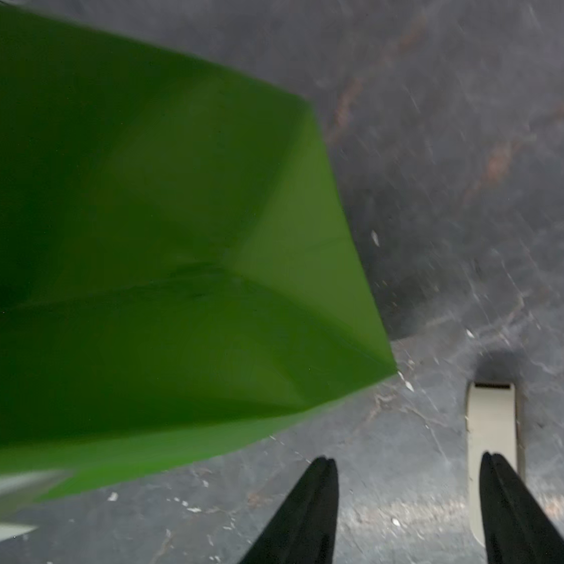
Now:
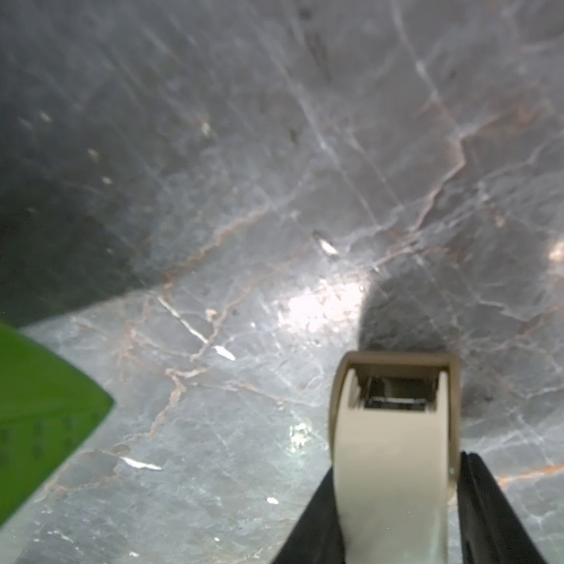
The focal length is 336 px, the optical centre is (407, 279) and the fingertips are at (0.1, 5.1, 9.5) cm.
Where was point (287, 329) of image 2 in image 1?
[443, 373]
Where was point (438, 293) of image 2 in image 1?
[514, 358]
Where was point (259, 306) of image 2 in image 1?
[434, 360]
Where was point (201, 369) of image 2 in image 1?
[394, 396]
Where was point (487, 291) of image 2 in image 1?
[535, 357]
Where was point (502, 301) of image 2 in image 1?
[542, 362]
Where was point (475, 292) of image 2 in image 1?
[530, 358]
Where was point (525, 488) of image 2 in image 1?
out of view
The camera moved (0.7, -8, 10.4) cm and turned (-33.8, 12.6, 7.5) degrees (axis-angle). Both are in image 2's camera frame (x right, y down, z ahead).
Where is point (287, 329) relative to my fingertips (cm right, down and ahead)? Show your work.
Same point in image 1: (443, 373)
Lens distortion: small
Corrected for the turn = (443, 373) rotated by (33.8, -12.6, -7.5) degrees = (365, 168)
Parallax in y = 168 - 329 = -161 px
Pixels from centre = 168 - 279 = -111 px
Depth = (focal length * move down - pixels from centre * move ahead) / parallax = (336 * (-8) - (-111) * 10.4) / (-161) = (-2688 - (-1154.4)) / (-161) = -1533.6 / (-161) = 9.5 cm
Right of the camera = (x - centre x) * depth / focal length = (287 - 407) * 9.5 / 336 = -3.4 cm
Down from the camera = (y - centre y) * depth / focal length = (329 - 279) * 9.5 / 336 = 1.4 cm
Offset = (right, down, depth) - fingertips = (-3.4, 1.4, 9.5) - (0.1, 5.1, 9.5) = (-3.5, -3.7, 0.0) cm
Between the fingers? no
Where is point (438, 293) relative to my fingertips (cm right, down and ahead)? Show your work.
Same point in image 1: (514, 358)
Lens distortion: small, but non-square pixels can throw off triangulation
Depth by eye ≈ 7.7 cm
Right of the camera = (x - centre x) * depth / focal length = (438 - 407) * 7.7 / 336 = 0.7 cm
Down from the camera = (y - centre y) * depth / focal length = (293 - 279) * 7.7 / 336 = 0.3 cm
Offset = (right, down, depth) - fingertips = (0.7, 0.3, 7.7) - (0.1, 5.1, 9.5) = (0.6, -4.8, -1.8) cm
Between the fingers? no
